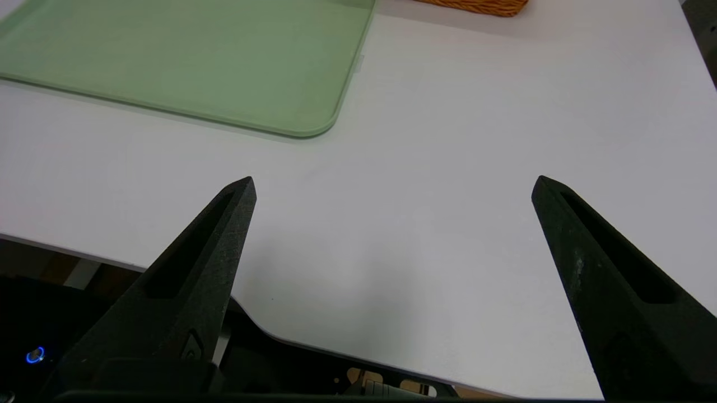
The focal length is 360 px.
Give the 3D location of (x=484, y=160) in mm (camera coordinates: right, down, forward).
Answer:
(115, -41, 339)

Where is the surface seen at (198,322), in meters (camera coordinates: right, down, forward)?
(-0.034, 0.025, 0.076)

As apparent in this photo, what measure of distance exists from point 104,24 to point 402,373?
1.574ft

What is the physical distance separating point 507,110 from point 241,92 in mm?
273

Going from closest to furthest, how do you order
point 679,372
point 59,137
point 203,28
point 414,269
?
1. point 679,372
2. point 414,269
3. point 59,137
4. point 203,28

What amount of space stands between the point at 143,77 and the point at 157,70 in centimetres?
1.5

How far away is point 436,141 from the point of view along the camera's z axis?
34.8cm

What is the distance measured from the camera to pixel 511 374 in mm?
246

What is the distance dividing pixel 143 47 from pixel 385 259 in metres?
0.350

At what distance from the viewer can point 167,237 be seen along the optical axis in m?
0.284

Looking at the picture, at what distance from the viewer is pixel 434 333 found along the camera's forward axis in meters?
0.257

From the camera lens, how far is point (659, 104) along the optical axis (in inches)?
15.41

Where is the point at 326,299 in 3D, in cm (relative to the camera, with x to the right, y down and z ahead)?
(-2.6, 7.0, 26.6)

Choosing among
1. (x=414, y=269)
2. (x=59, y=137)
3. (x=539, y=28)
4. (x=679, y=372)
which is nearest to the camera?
(x=679, y=372)

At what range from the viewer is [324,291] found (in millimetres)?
268

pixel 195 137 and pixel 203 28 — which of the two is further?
pixel 203 28

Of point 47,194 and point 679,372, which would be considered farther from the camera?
point 47,194

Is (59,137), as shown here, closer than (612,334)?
No

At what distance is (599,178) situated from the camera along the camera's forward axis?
33.6 cm

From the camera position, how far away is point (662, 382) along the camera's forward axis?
63 mm

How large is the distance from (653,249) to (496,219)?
132mm

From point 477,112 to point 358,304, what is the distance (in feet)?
0.760

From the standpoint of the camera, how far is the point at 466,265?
285 mm
